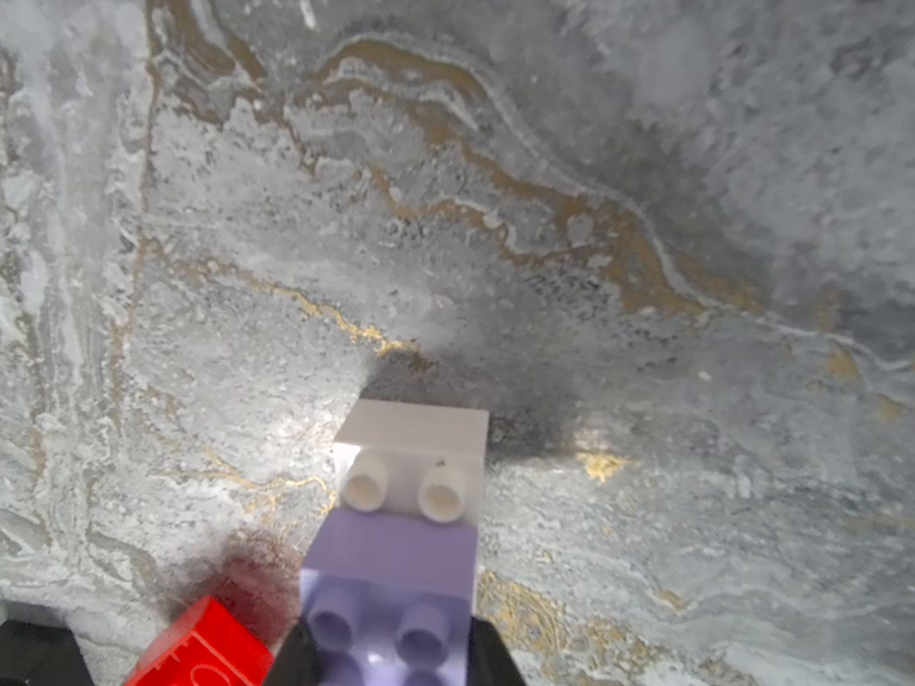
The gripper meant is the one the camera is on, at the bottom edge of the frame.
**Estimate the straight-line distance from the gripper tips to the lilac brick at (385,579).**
19 mm

